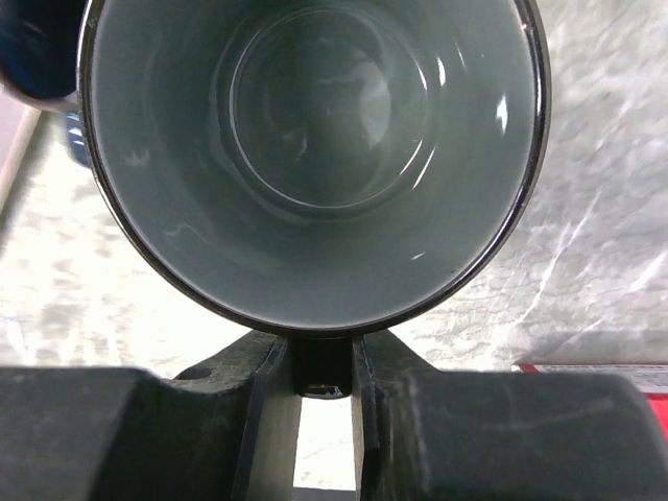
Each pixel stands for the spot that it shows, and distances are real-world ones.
Question: What is the direct line distance between the spot at pixel x=635, y=267 and the spot at pixel x=640, y=158?
Answer: Approx. 5.7 cm

Question: Measure the straight-line distance from the spot at pixel x=52, y=72 to the spot at pixel x=182, y=249.
Answer: Approx. 15.3 cm

Question: depth check: the spot at pixel x=575, y=289 vs the spot at pixel x=52, y=72, which is farther
Answer: The spot at pixel x=575, y=289

